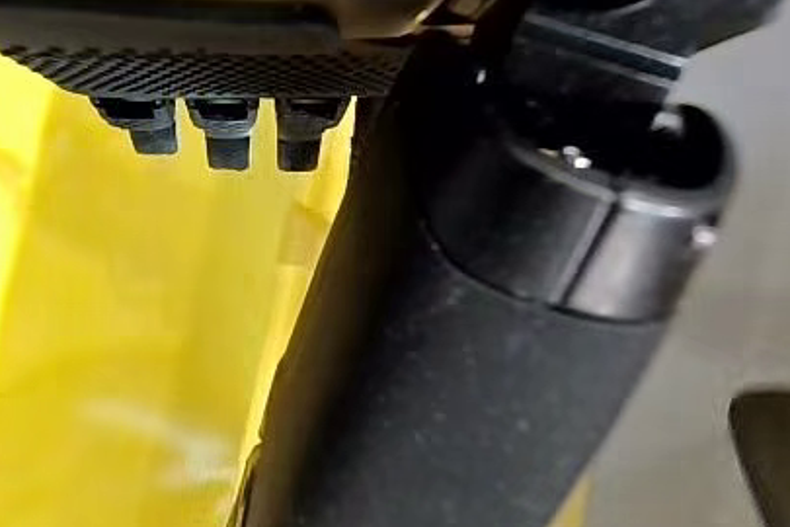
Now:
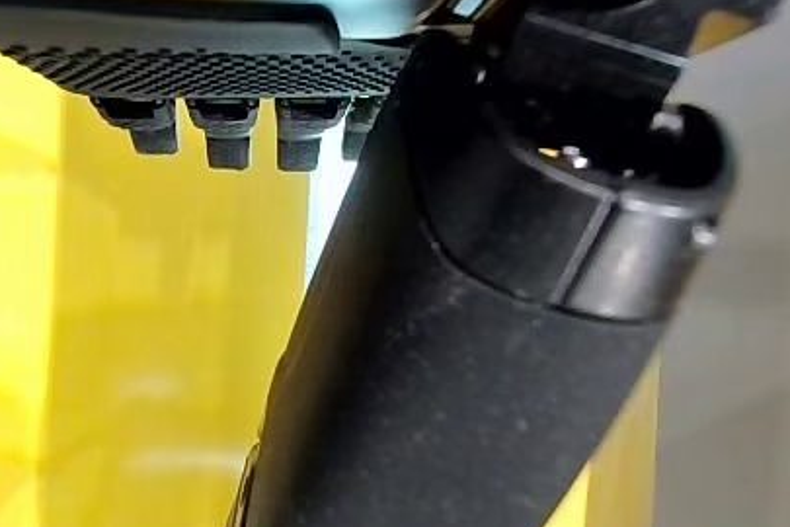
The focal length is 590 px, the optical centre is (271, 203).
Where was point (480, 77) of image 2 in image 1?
on the gripper
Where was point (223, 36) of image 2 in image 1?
on the gripper
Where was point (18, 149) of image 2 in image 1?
hidden
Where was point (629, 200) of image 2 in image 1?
on the gripper
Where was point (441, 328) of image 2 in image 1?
on the gripper
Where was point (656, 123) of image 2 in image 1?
on the gripper
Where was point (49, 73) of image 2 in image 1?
on the gripper
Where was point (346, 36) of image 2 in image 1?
on the gripper
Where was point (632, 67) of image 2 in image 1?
on the gripper
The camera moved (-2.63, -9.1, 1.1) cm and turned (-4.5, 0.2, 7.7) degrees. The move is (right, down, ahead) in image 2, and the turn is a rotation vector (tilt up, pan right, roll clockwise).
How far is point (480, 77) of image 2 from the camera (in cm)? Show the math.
Same point in image 1: it moves with the camera, so can't triangulate
Depth by eye ≈ 7.0 cm
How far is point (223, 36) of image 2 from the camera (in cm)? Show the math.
Same point in image 1: it moves with the camera, so can't triangulate
Depth by eye ≈ 7.3 cm
